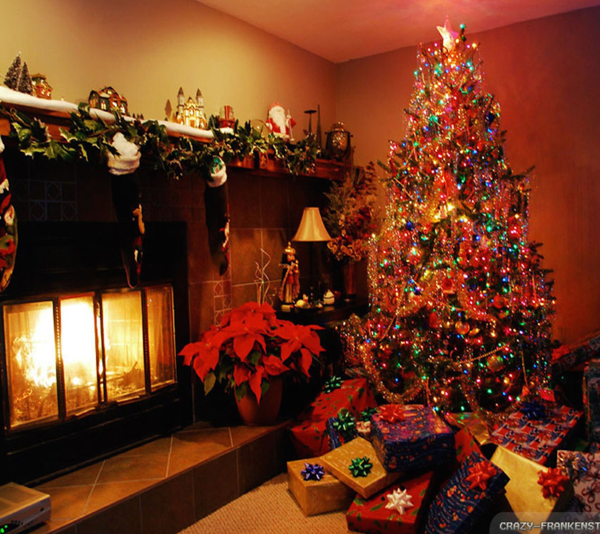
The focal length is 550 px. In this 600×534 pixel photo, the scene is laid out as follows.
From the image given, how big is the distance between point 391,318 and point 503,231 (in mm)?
745

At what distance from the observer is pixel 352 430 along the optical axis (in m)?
2.66

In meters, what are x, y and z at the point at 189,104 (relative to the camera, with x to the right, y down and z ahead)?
(-0.57, -0.84, 2.83)

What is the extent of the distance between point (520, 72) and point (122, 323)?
2923 mm

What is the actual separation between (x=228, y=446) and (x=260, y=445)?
19cm

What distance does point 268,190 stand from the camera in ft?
11.4

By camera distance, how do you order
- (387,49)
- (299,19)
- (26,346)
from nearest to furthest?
(26,346), (299,19), (387,49)

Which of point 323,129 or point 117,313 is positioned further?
point 323,129

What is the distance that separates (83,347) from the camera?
250 cm

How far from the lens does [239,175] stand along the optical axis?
3.24 m

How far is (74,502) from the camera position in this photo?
2088 millimetres

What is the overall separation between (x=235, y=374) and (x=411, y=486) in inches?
37.2

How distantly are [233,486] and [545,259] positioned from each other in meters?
2.40

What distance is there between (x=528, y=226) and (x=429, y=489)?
178 cm

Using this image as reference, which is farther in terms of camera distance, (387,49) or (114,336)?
(387,49)

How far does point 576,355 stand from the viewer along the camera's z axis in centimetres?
296

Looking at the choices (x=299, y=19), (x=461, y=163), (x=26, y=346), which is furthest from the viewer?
(x=299, y=19)

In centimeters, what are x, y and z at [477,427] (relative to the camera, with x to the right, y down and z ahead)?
(83, 75, 257)

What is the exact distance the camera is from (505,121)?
3.64 m

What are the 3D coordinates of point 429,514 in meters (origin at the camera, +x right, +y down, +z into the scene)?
(0.52, 0.99, 2.18)

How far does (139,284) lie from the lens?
269cm

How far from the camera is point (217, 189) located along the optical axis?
2.74m

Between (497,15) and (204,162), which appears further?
(497,15)
